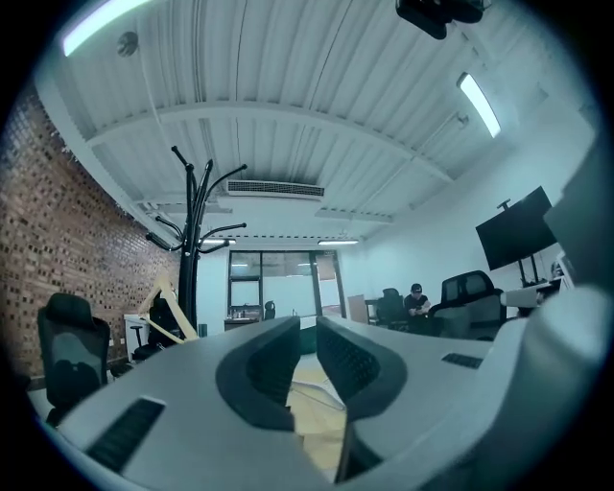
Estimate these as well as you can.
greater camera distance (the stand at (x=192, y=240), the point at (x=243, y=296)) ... the point at (x=243, y=296)
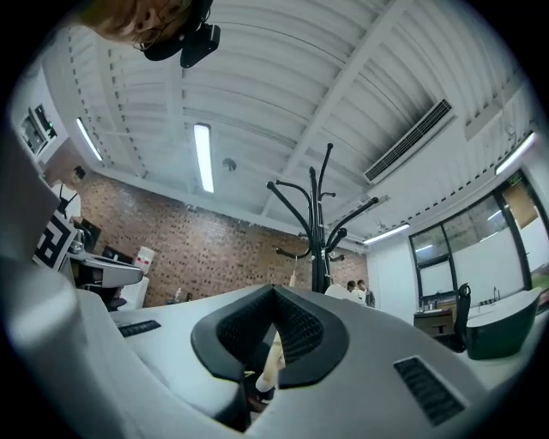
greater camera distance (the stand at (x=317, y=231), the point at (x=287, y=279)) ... the point at (x=287, y=279)
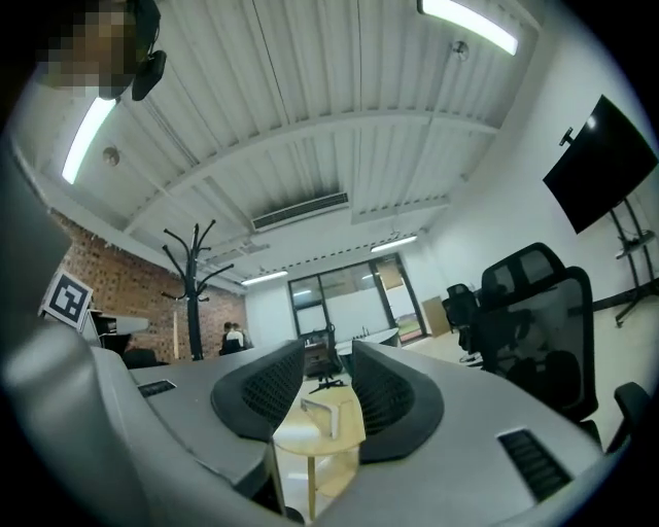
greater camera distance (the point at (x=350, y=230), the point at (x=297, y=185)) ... the point at (x=350, y=230)
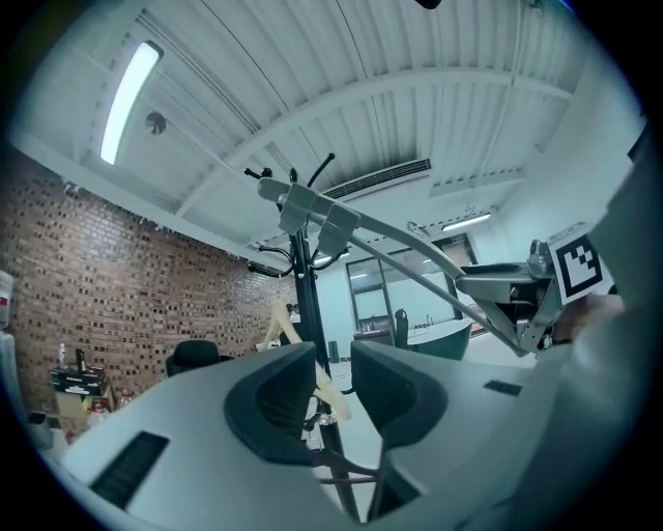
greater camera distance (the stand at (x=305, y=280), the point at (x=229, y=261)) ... the point at (x=229, y=261)
